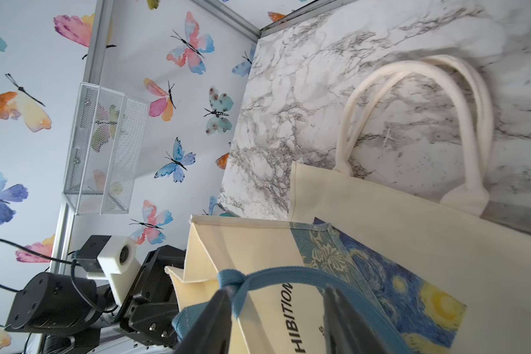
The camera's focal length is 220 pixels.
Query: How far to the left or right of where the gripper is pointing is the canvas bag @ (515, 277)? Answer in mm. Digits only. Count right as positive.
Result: 236
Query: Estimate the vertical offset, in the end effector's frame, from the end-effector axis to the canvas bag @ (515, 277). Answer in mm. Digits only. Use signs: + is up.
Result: -87
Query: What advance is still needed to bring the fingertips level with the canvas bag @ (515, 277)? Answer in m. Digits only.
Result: 0.090
